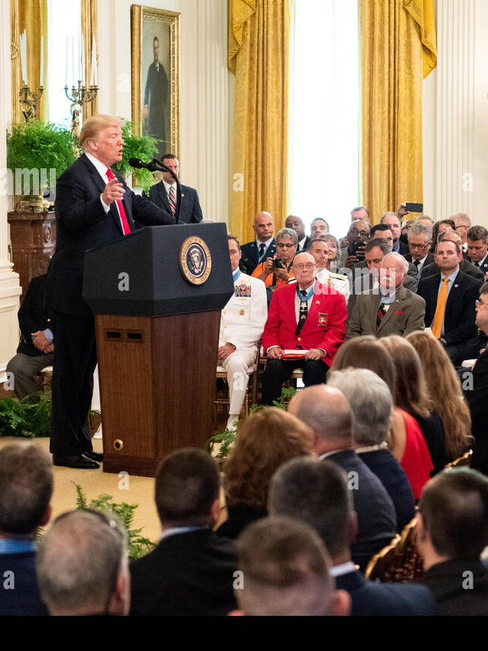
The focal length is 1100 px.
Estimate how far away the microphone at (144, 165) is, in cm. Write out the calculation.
Opposite edges: (129, 163), (158, 165)
Real size across the line of sight ≈ 14.6 cm
Size in the image = √((158 − 129)² + (165 − 163)²) = 29 px
Depth = focal length × real size ÷ size in the image = 1100 × 14.6 ÷ 29 = 553.8 cm
